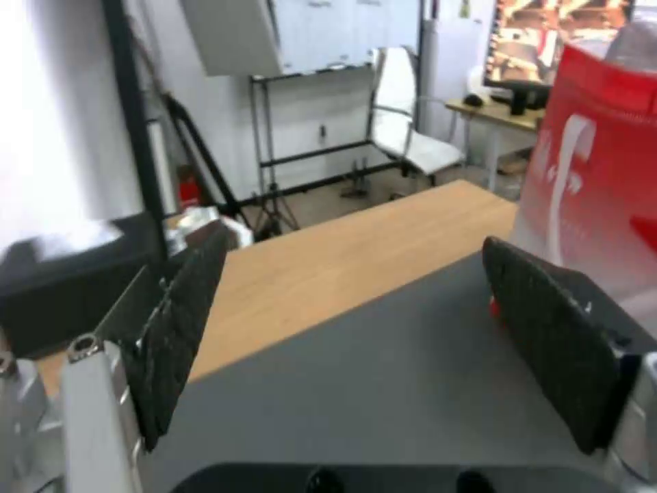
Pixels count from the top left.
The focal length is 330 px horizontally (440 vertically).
Figure out whether the bag at 602,157 or the spot at pixel 228,150 is nearer the camera.
The bag at 602,157
Figure out whether the spot at pixel 450,42 or the spot at pixel 493,204 is nearer the camera.
The spot at pixel 493,204
Figure out whether the spot at pixel 636,87 or the spot at pixel 473,220 is nearer the camera.
The spot at pixel 636,87
